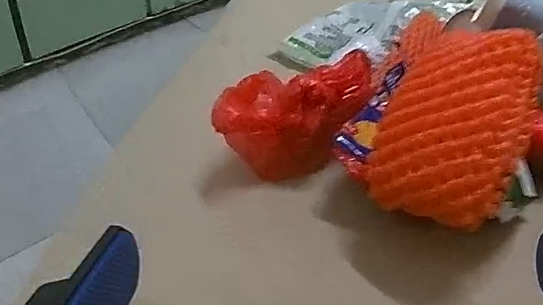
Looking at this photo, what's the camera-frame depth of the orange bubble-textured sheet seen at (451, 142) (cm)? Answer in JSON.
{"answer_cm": 22.2}
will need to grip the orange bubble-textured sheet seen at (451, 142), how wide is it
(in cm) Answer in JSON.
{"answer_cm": 7.2}
